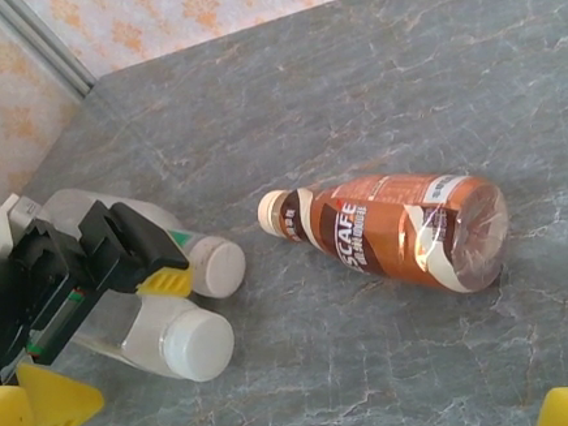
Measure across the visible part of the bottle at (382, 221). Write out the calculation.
Real span ≈ 5.3 cm
Endpoints: (373, 273), (391, 176)
Span in the image = √((391 − 373)² + (273 − 176)²) = 99 px
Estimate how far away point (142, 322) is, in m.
0.306
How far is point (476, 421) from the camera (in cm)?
23.7
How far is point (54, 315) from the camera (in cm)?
24.0
